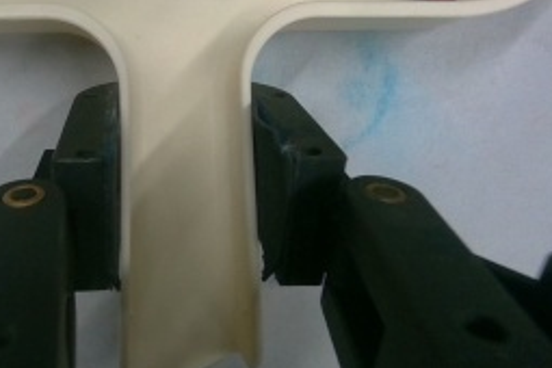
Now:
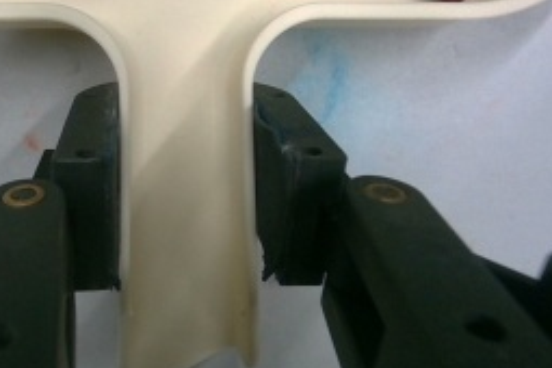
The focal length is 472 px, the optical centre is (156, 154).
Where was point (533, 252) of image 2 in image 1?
out of view
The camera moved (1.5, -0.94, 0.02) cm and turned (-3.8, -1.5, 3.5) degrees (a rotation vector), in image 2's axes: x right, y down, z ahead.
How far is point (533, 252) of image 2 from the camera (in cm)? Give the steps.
In image 1: out of view, so can't triangulate
Estimated depth ≈ 11.2 cm
